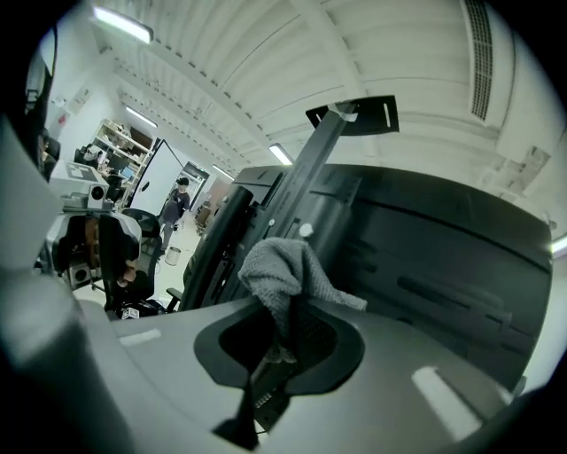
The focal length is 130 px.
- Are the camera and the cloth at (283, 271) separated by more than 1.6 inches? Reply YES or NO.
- YES
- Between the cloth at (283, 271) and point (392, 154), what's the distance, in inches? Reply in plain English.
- Roughly 77.2 inches.
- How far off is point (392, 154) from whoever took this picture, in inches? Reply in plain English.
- I'd estimate 48.6 inches.
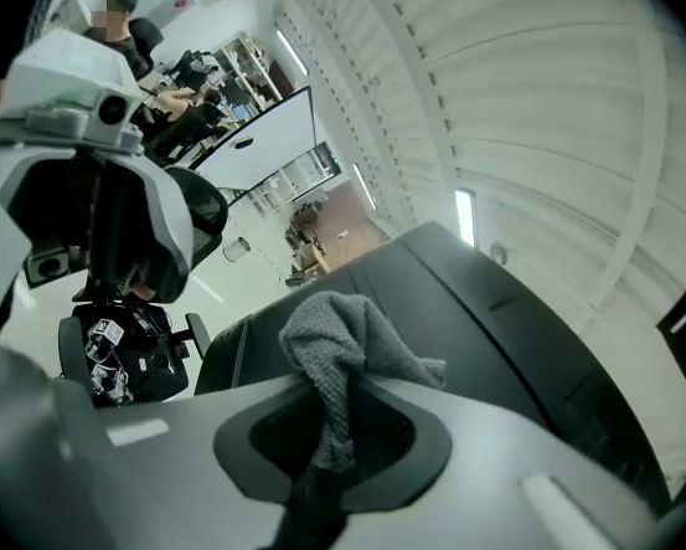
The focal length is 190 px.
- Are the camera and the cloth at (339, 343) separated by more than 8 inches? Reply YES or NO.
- NO
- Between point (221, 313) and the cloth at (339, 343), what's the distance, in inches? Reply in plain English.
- Roughly 83.6 inches.
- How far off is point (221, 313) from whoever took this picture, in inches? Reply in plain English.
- I'd estimate 68.8 inches.
